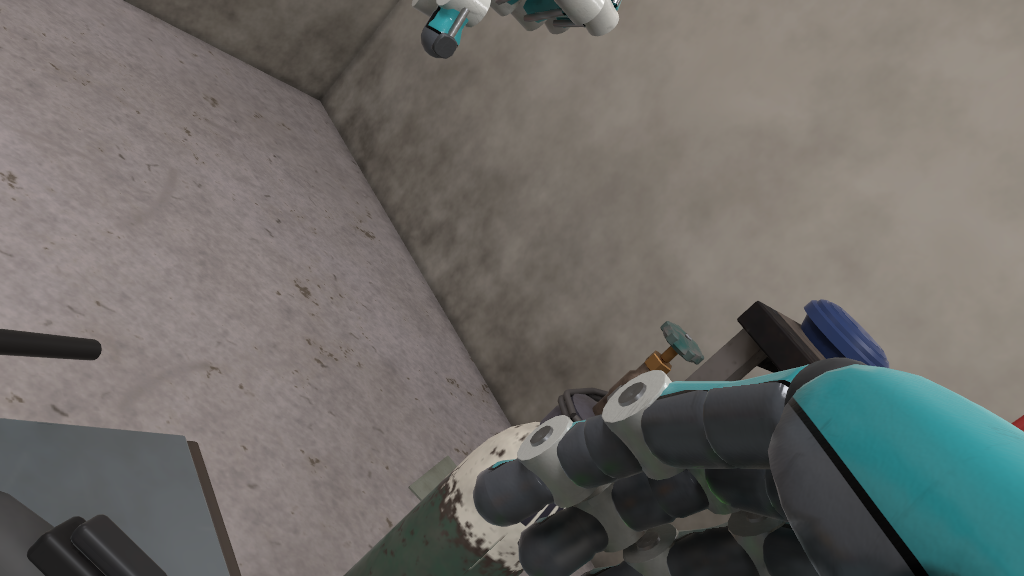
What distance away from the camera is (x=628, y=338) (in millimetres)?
2369

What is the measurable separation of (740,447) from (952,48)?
2259 mm

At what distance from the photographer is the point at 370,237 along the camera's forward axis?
2815 millimetres

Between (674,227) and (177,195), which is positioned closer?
(177,195)

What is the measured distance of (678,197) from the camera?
7.788ft

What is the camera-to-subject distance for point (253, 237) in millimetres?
2270

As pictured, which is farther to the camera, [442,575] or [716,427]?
[442,575]

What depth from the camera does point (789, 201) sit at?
7.151 ft

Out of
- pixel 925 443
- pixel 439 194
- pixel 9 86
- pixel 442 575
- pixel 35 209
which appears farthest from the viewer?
pixel 439 194

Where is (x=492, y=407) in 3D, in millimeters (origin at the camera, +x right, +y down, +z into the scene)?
(-58, 356, 2540)

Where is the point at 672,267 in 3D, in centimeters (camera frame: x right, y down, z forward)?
(44.0, -5.6, 233.7)

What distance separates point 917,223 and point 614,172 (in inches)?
33.75

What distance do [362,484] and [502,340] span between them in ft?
2.919

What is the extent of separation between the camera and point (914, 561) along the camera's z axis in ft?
0.189

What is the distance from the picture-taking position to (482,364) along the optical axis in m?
2.655

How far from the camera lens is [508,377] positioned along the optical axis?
2.585 m

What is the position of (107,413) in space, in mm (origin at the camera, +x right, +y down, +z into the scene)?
(-698, 217, 1472)

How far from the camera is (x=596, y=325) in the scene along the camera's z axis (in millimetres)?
2440

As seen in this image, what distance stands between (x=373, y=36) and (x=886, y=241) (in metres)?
2.135

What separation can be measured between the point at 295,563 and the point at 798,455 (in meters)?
1.585

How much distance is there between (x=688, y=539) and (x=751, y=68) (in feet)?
7.801

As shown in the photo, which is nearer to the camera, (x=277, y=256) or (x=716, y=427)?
(x=716, y=427)

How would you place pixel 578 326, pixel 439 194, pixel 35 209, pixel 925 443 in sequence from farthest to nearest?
1. pixel 439 194
2. pixel 578 326
3. pixel 35 209
4. pixel 925 443
